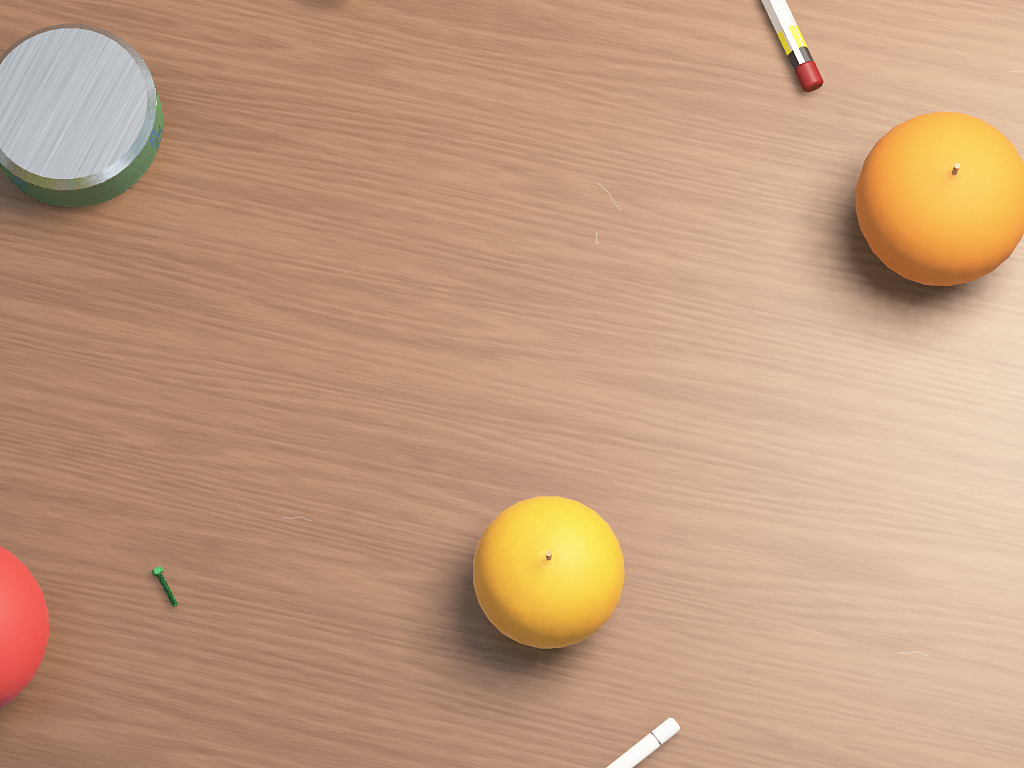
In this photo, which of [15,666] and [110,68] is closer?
[15,666]

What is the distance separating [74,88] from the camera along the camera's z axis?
142.4 centimetres

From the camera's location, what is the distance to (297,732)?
1.38 meters

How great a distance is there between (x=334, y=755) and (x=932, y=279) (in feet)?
1.17

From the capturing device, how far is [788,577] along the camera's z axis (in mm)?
1396

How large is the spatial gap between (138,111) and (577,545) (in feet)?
0.99

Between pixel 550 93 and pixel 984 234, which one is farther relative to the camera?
pixel 550 93

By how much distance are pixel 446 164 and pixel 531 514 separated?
0.658 feet

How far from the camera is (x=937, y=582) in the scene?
4.578 feet

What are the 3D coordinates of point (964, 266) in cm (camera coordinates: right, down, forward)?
(21.0, -5.5, 138.0)

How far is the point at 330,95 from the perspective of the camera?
1.46 m

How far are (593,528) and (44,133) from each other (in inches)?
12.89

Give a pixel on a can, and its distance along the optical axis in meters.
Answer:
[76,115], 1.421 meters

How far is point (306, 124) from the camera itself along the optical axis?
1.46 m

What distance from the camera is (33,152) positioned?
4.645 ft

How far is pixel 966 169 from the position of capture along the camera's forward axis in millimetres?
1368

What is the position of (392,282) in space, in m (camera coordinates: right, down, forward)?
(-0.058, -0.049, 1.435)
